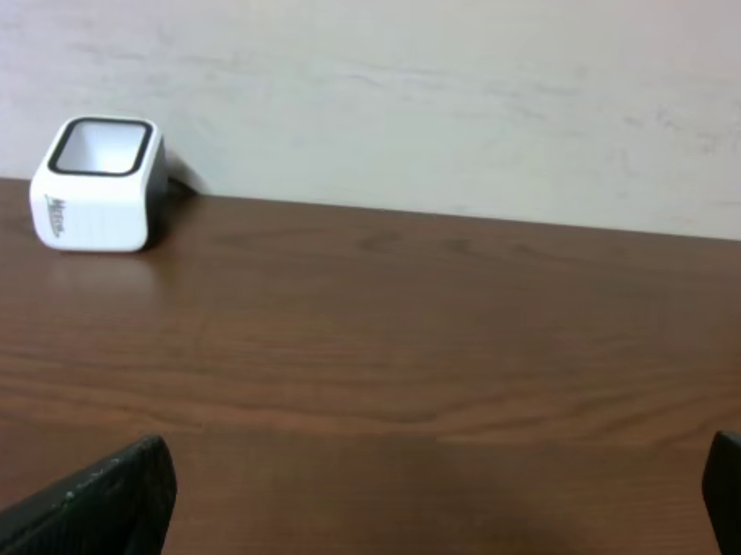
Horizontal alignment with the white barcode scanner requires moving which way, left or right?
A) left
B) right
A) left
I need the approach-axis distance from the fingertips to the white barcode scanner.
A) 35.1 cm
B) 56.7 cm
C) 21.8 cm
D) 91.4 cm
A) 35.1 cm
